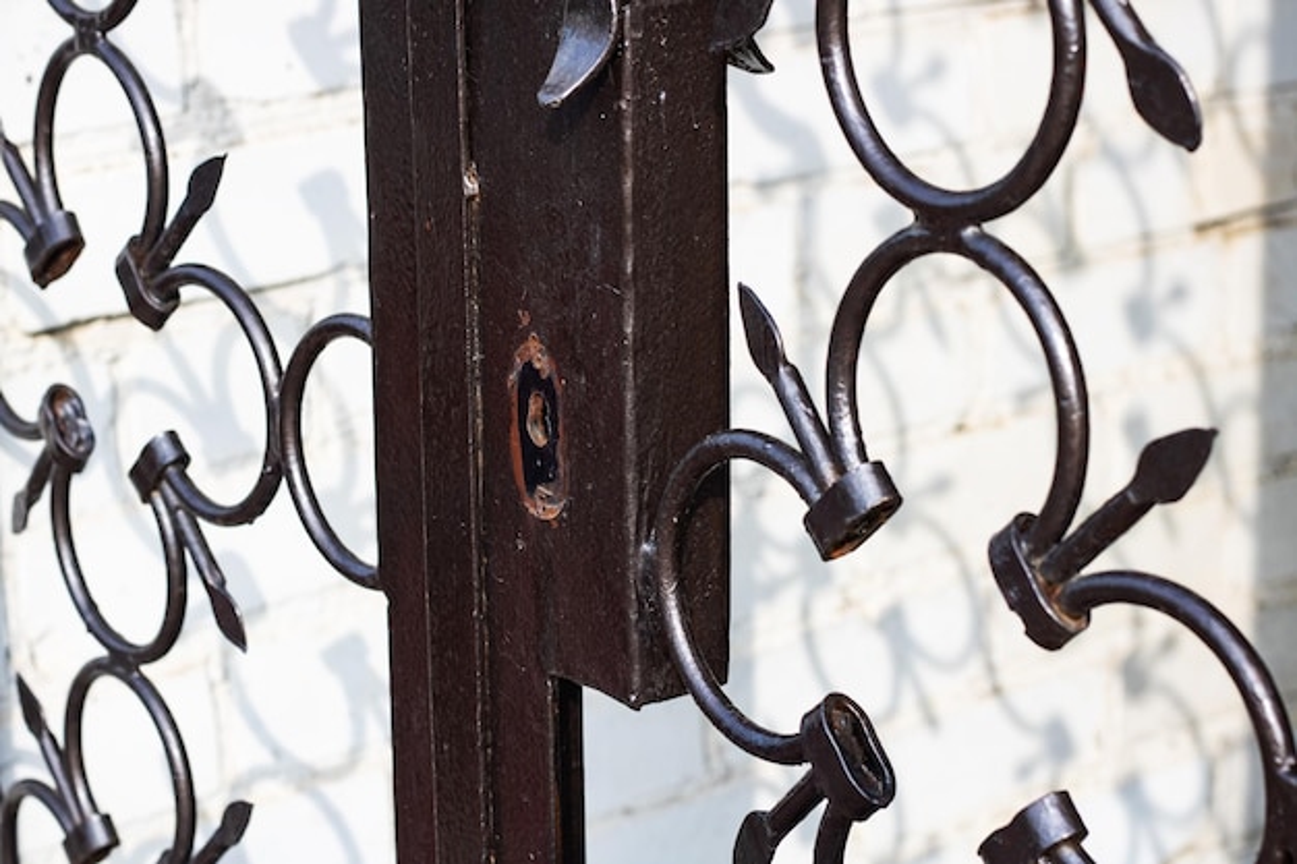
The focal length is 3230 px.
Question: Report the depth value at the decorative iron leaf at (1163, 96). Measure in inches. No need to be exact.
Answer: About 32 inches

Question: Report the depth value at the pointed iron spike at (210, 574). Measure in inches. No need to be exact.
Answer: About 45 inches

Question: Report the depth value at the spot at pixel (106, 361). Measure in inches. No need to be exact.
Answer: About 57 inches

